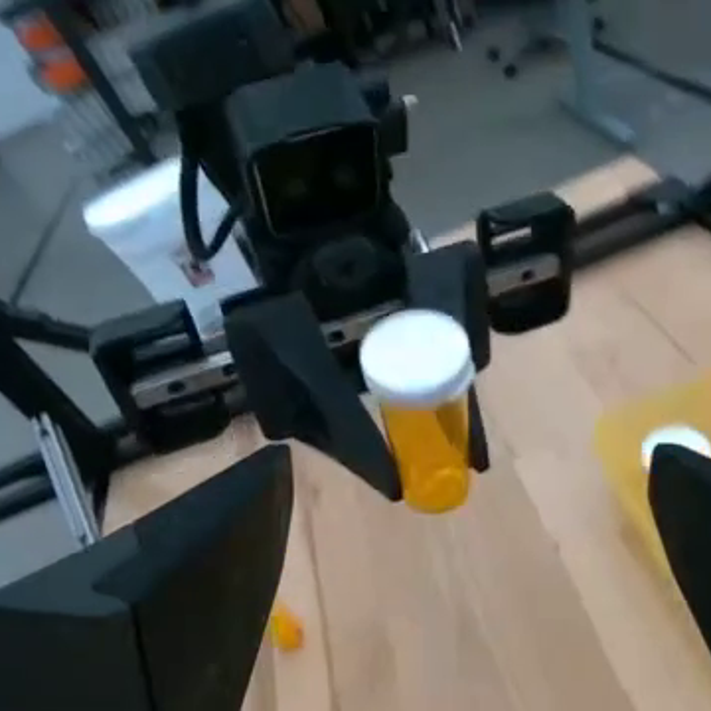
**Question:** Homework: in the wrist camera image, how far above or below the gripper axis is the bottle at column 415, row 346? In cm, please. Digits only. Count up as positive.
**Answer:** 0.5

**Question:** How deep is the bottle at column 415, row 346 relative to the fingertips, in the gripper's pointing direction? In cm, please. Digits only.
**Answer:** 4.9

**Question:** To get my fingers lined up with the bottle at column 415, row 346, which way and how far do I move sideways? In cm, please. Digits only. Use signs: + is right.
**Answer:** -0.9

